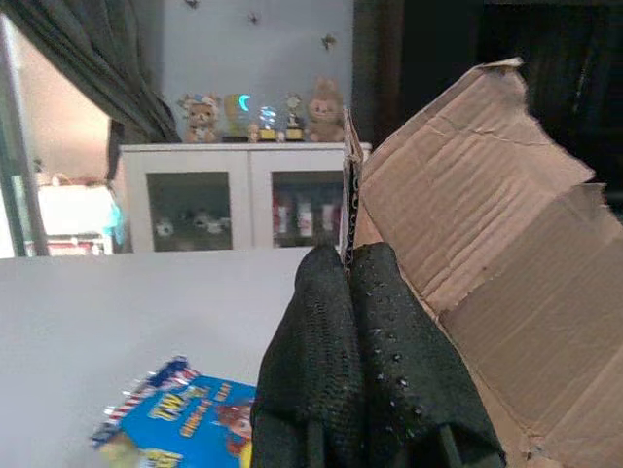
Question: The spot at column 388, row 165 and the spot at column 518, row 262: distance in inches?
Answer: 2.6 inches

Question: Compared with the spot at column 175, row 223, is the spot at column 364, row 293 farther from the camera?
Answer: Nope

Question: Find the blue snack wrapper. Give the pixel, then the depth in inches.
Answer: column 186, row 420, 10.1 inches

